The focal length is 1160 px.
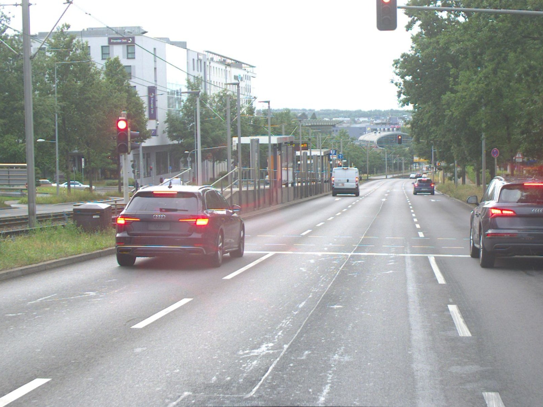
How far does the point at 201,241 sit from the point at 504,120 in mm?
50451

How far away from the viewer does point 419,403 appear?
8169mm

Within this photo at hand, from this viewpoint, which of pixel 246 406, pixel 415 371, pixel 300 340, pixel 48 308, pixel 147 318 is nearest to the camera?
pixel 246 406

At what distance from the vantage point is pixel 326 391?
8550 mm

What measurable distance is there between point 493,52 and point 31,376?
2734 centimetres

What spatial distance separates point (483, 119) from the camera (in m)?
57.5

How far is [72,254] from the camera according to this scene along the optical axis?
21.2 meters

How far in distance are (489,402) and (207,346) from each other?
3.26 metres

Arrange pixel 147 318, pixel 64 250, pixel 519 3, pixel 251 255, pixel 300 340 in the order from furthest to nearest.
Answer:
pixel 519 3
pixel 251 255
pixel 64 250
pixel 147 318
pixel 300 340

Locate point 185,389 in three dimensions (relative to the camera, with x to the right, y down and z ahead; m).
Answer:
(-0.63, 1.36, 8.57)

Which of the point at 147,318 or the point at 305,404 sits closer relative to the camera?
the point at 305,404

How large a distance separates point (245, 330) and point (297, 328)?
0.68 metres

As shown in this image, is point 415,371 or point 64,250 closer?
point 415,371

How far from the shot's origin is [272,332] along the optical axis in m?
11.7

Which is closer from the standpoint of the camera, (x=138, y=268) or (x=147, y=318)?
(x=147, y=318)

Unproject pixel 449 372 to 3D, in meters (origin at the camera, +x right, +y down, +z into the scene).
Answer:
(1.43, 1.35, 9.33)

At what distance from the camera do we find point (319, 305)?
566 inches

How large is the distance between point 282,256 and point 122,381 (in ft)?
49.1

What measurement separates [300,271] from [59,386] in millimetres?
11025

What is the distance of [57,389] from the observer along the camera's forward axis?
27.6ft

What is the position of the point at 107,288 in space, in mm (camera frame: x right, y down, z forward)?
(-2264, 1174, 16121)

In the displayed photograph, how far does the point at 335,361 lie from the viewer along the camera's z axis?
981 centimetres

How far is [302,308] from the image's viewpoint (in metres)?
13.9
